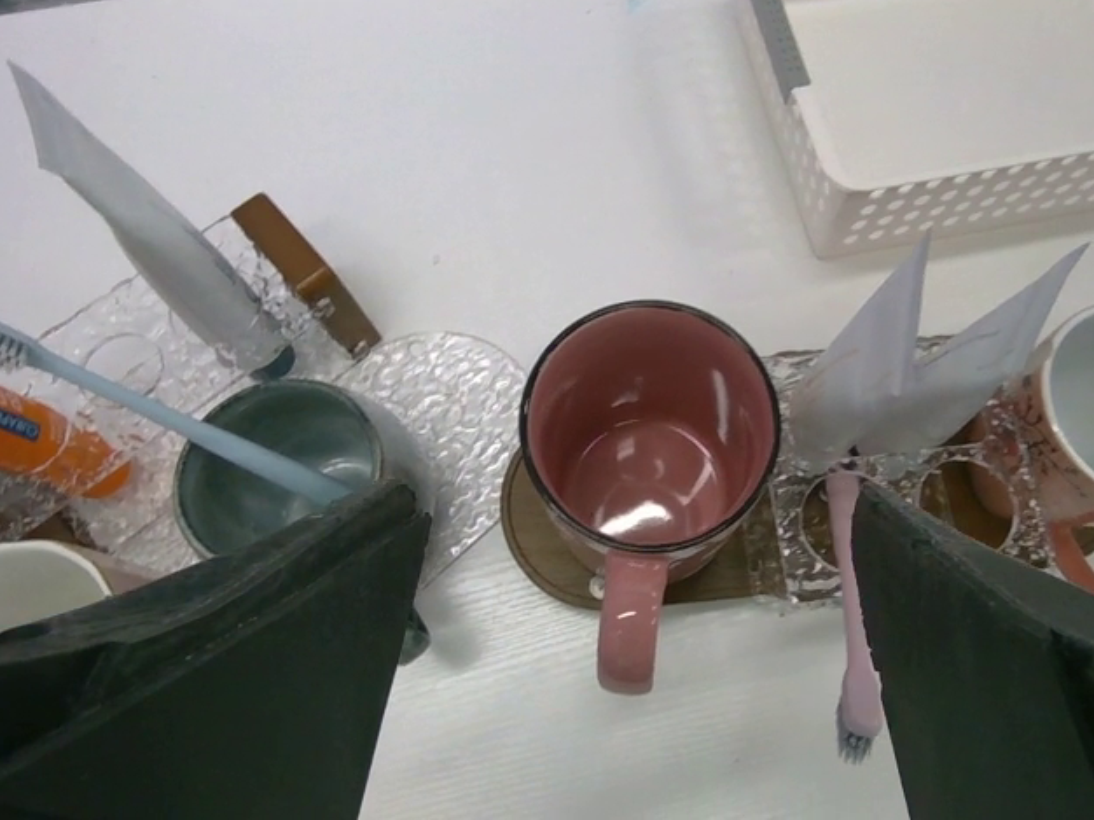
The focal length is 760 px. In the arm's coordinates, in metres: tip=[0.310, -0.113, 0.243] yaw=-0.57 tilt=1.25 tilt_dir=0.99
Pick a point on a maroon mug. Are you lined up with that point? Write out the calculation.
Maroon mug: pixel (649, 418)
Going straight down, the gripper lands at: (634, 570)
Offset right in the picture: about 0.003 m
Offset up in the picture: about 0.085 m
Picture right, in the arm's axes = (cos(yaw), sin(yaw)) = (cos(-0.57), sin(-0.57)) = (0.842, -0.540)
Picture up, in the arm's axes = (-sin(yaw), cos(yaw)) = (0.540, 0.842)
Move = offset right * picture right + offset up * picture up = 0.003 * (0.842, -0.540) + 0.085 * (0.540, 0.842) = (0.048, 0.070) m
Goal = tip + move = (0.310, -0.113) + (0.048, 0.070) = (0.358, -0.043) m
Distance to move = sqrt(0.048^2 + 0.070^2) = 0.085 m
Lined up (within 0.02 m)? 0.085 >= 0.02, so no
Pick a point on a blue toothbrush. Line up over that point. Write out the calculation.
Blue toothbrush: pixel (116, 392)
Going straight down, the gripper lands at: (634, 570)
Offset right in the picture: about -0.187 m
Offset up in the picture: about 0.061 m
Picture right, in the arm's axes = (cos(yaw), sin(yaw)) = (cos(-0.57), sin(-0.57)) = (0.842, -0.540)
Picture up, in the arm's axes = (-sin(yaw), cos(yaw)) = (0.540, 0.842)
Move = offset right * picture right + offset up * picture up = -0.187 * (0.842, -0.540) + 0.061 * (0.540, 0.842) = (-0.125, 0.152) m
Goal = tip + move = (0.310, -0.113) + (-0.125, 0.152) = (0.185, 0.039) m
Distance to move = sqrt((-0.125)^2 + 0.152^2) = 0.197 m
Lined up to begin with (within 0.02 m)? 0.197 >= 0.02, so no
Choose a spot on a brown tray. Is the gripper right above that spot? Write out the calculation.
Brown tray: pixel (539, 567)
Going straight down, the gripper lands at: (634, 570)
Offset right in the picture: about -0.046 m
Offset up in the picture: about 0.018 m
Picture right, in the arm's axes = (cos(yaw), sin(yaw)) = (cos(-0.57), sin(-0.57)) = (0.842, -0.540)
Picture up, in the arm's axes = (-sin(yaw), cos(yaw)) = (0.540, 0.842)
Move = offset right * picture right + offset up * picture up = -0.046 * (0.842, -0.540) + 0.018 * (0.540, 0.842) = (-0.029, 0.040) m
Goal = tip + move = (0.310, -0.113) + (-0.029, 0.040) = (0.281, -0.073) m
Distance to move = sqrt((-0.029)^2 + 0.040^2) = 0.049 m
Lined up (within 0.02 m)? 0.049 >= 0.02, so no
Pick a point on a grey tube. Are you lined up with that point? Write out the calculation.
Grey tube: pixel (151, 243)
Going straight down, the gripper lands at: (634, 570)
Offset right in the picture: about -0.179 m
Offset up in the picture: about 0.113 m
Picture right, in the arm's axes = (cos(yaw), sin(yaw)) = (cos(-0.57), sin(-0.57)) = (0.842, -0.540)
Picture up, in the arm's axes = (-sin(yaw), cos(yaw)) = (0.540, 0.842)
Move = offset right * picture right + offset up * picture up = -0.179 * (0.842, -0.540) + 0.113 * (0.540, 0.842) = (-0.090, 0.192) m
Goal = tip + move = (0.310, -0.113) + (-0.090, 0.192) = (0.220, 0.079) m
Distance to move = sqrt((-0.090)^2 + 0.192^2) = 0.212 m
Lined up (within 0.02 m)? 0.212 >= 0.02, so no
